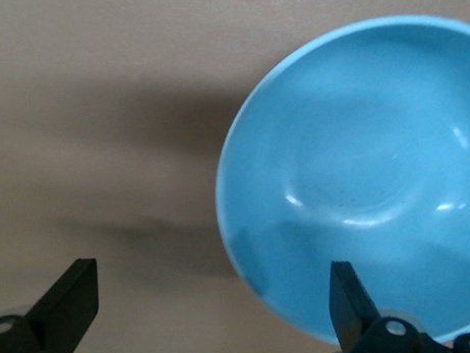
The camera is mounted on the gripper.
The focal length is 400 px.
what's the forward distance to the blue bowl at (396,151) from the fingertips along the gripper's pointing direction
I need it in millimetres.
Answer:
Roughly 33mm
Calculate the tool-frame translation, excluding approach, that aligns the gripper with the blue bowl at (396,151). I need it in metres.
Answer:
Right 0.087m, up 0.044m
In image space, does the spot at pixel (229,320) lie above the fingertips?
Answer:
No
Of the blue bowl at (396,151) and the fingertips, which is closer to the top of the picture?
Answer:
The blue bowl at (396,151)
